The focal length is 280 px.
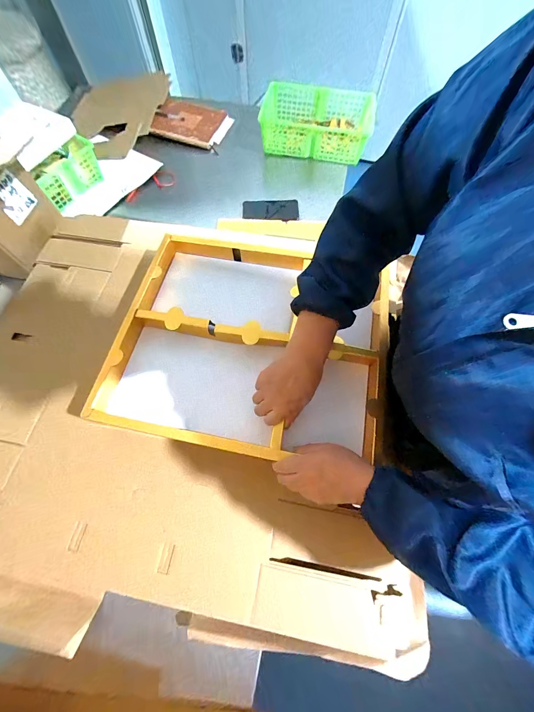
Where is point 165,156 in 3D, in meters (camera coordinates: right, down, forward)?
(-0.312, -0.616, 0.863)

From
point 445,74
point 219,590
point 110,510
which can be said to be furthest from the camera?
point 445,74

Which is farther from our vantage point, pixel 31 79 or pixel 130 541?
pixel 31 79

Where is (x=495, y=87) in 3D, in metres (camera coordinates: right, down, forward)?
(0.163, -0.191, 0.199)

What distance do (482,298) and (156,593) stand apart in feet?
1.766

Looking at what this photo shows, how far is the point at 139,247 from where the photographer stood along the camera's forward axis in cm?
66.6

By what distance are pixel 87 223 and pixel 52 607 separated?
78.2 centimetres

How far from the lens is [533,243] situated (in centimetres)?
18.4

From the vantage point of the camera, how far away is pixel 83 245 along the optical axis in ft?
2.170

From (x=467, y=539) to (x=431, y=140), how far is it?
39.3 cm

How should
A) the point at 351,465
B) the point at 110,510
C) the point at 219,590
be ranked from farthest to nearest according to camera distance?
the point at 110,510 → the point at 219,590 → the point at 351,465

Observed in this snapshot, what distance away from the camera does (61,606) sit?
1.478ft

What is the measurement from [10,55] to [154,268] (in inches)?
77.56

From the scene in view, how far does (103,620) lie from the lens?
0.463 m

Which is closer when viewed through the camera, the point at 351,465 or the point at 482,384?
the point at 482,384

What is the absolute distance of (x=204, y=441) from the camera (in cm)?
41.1

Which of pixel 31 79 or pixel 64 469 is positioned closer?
pixel 64 469

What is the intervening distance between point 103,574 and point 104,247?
0.646 m

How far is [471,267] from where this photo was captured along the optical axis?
8.65 inches

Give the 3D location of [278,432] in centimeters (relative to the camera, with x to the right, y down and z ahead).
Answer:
(1.8, 11.5, 42.1)

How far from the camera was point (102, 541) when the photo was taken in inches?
16.76

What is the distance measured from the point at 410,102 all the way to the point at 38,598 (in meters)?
2.368

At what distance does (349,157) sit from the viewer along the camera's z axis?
34.40 inches
